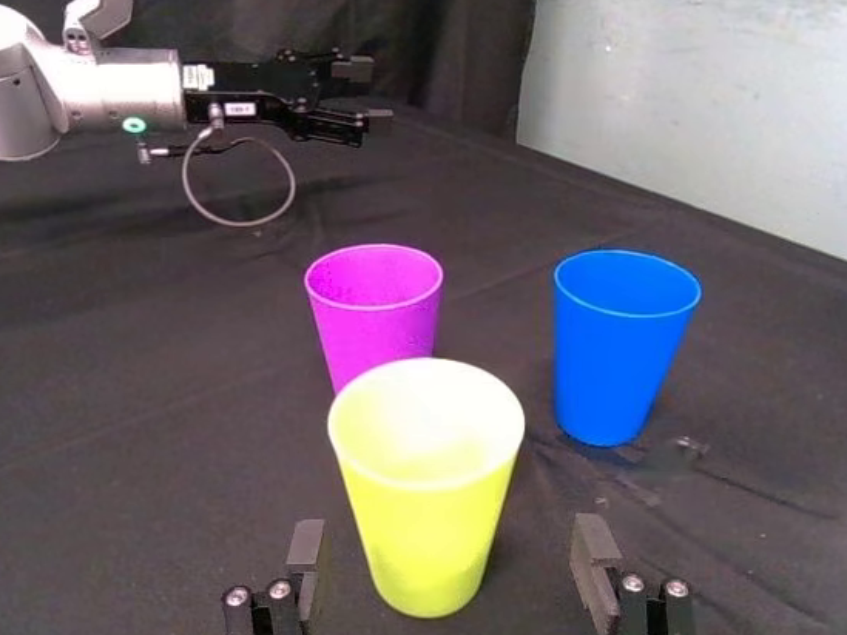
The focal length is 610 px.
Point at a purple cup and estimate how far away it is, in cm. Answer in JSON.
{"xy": [372, 293], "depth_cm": 31.9}
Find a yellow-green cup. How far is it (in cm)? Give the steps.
Location: (425, 432)
Edges: (378, 591), (444, 360)
Size in the image = sqrt((444 - 378)**2 + (591 - 360)**2) = 240 px
True size ~ 9.2 cm
Depth = focal length * true size / size in the image = 610 * 9.2 / 240 = 23.4 cm
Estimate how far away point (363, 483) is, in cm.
17.8
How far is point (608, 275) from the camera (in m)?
0.306
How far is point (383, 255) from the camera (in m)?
0.308
